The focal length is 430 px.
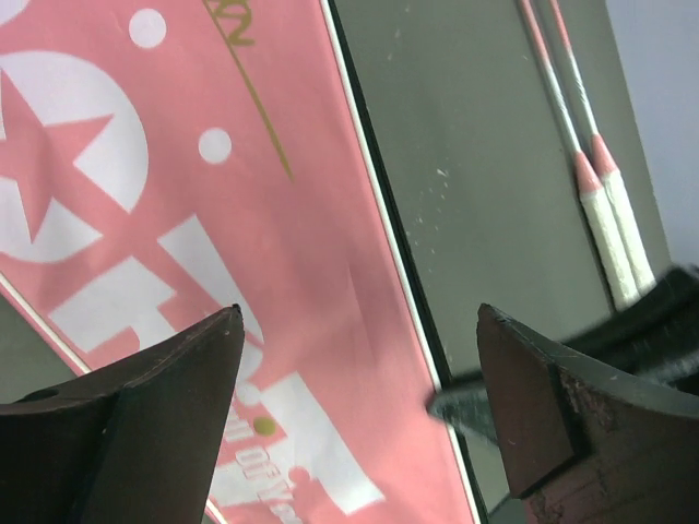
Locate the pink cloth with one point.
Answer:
(218, 218)

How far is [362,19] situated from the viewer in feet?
1.115

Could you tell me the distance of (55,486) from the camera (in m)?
0.062

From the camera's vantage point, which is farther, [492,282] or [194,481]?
[492,282]

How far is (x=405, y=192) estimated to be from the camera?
0.358 metres

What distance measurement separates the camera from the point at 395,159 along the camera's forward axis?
1.160ft

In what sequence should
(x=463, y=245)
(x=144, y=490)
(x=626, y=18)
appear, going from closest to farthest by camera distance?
(x=144, y=490) < (x=463, y=245) < (x=626, y=18)

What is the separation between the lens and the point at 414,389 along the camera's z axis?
0.198m

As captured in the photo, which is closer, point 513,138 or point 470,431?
point 470,431

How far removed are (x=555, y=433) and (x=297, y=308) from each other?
0.451ft

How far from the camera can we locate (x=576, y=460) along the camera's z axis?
0.080m

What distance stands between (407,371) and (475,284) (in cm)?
21.8

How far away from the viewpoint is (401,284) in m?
0.187

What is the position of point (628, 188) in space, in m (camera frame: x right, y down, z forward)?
(0.335, -0.091, 0.518)

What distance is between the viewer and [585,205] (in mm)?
470

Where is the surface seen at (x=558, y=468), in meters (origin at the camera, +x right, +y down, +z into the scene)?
(0.042, 0.043, 0.087)

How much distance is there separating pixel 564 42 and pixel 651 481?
20.48 inches

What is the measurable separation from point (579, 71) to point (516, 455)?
19.52 inches
